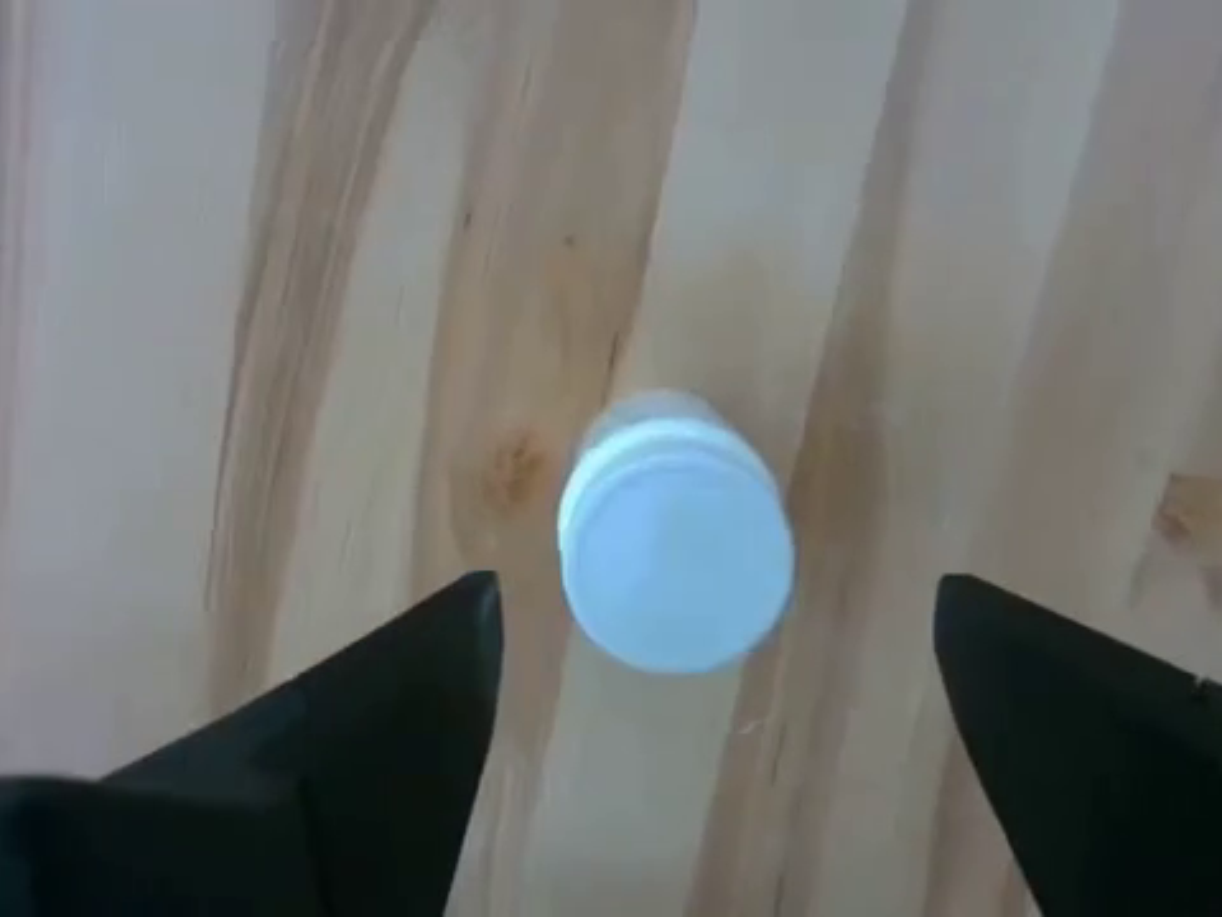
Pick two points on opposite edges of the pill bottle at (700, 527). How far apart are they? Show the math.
Physical size: about 3.3 cm
Endpoints: (561, 555), (786, 510)
Size in the image = sqrt((786 - 561)^2 + (555 - 510)^2) = 229 px
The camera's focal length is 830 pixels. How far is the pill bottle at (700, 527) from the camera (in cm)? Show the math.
Distance from the camera = focal length * physical size / size in the image = 830 * 3.3 / 229 = 12.0 cm
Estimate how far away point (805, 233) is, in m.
0.18
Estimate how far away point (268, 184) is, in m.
0.17
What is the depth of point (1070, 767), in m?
0.08
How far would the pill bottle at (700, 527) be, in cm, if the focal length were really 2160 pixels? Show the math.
Distance from the camera = focal length * physical size / size in the image = 2160 * 3.3 / 229 = 31.1 cm
